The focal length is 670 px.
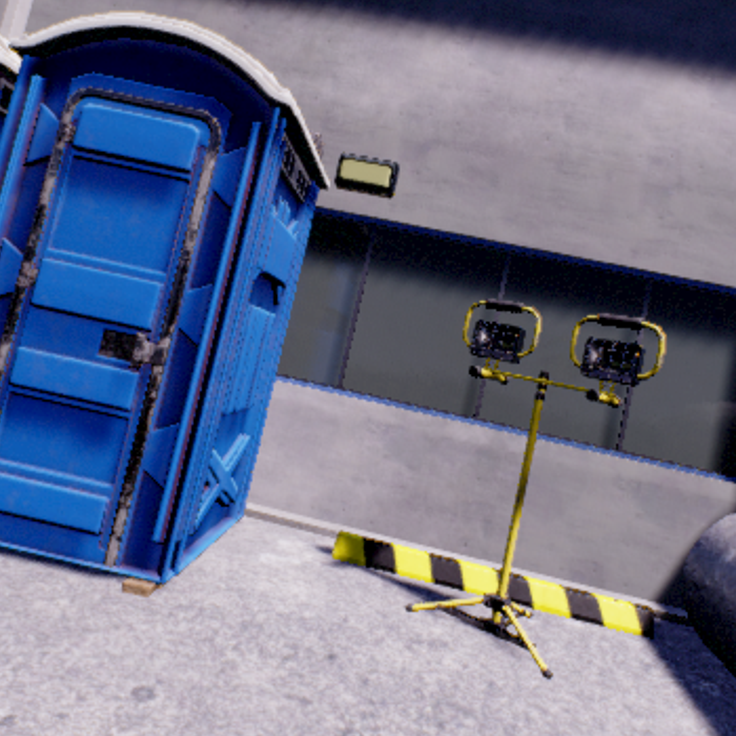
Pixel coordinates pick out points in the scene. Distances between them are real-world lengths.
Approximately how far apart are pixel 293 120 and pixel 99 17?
3.84 feet

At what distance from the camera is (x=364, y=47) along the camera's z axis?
18.3ft

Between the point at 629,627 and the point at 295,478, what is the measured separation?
8.75 ft

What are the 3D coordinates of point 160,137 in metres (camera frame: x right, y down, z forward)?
(-1.11, -1.25, 3.57)

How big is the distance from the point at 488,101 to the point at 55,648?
15.7 ft

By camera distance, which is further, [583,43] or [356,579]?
[583,43]

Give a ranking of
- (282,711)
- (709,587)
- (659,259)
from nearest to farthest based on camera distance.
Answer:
(282,711)
(709,587)
(659,259)

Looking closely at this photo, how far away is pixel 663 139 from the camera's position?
5.22 m

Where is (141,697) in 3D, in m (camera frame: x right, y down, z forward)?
(-0.82, 1.19, 2.63)

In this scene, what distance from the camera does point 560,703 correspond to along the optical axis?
3287mm

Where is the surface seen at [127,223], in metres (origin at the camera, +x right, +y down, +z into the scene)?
(-1.29, -0.79, 3.63)

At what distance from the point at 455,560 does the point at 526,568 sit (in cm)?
84

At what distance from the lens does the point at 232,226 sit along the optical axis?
140 inches

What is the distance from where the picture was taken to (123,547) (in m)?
3.63

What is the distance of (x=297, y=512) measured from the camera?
18.3ft

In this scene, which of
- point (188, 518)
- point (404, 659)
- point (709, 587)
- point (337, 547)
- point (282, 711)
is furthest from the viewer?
point (337, 547)

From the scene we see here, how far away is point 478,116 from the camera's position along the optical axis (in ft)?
17.8

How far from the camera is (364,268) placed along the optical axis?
5.63 metres

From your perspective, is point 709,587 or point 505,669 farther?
point 709,587

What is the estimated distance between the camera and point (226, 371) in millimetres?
3718

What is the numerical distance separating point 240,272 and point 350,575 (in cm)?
213

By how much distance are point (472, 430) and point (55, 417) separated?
3035mm

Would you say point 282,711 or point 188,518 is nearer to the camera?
point 282,711
